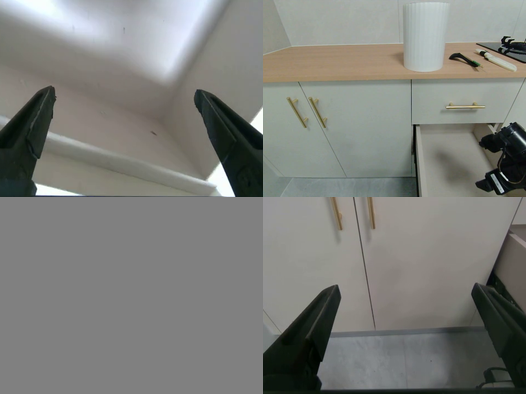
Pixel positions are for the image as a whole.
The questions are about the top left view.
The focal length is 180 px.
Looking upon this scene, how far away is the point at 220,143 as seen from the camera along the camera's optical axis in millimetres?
100

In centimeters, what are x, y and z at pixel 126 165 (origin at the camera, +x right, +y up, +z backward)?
(-0.4, -6.0, -16.5)

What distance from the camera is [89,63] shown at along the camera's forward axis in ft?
0.86

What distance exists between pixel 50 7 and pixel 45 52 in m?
0.06

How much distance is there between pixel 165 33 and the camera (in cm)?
27.2

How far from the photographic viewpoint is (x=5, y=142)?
72 millimetres

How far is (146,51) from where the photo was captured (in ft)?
0.90

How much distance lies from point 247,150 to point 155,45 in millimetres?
218

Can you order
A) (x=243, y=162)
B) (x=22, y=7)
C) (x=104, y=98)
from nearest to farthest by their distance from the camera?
(x=243, y=162) → (x=22, y=7) → (x=104, y=98)

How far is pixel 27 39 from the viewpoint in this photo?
23.4cm

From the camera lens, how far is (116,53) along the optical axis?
265 mm

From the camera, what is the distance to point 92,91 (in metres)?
0.28

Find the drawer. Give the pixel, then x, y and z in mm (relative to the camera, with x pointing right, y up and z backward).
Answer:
(170, 82), at (61, 26, -299)

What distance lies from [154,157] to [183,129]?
0.287ft

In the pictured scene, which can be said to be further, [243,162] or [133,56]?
[133,56]

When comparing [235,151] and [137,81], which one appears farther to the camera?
[137,81]

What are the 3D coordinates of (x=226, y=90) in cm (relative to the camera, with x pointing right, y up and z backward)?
(10.7, 0.9, -22.0)

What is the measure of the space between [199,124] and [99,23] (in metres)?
0.18
